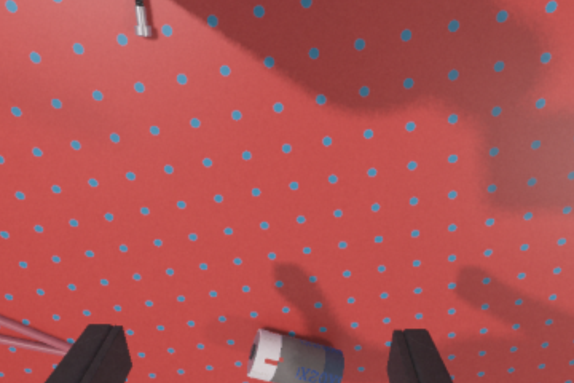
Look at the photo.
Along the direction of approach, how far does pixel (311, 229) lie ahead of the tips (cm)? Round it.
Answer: 9 cm
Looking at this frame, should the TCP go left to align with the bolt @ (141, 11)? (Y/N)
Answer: Y
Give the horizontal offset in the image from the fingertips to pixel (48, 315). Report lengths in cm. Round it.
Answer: Left: 13 cm
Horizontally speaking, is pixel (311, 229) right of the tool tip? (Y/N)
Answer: Y
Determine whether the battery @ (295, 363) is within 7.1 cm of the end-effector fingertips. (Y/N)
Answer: N
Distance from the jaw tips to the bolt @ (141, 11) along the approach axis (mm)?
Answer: 87 mm
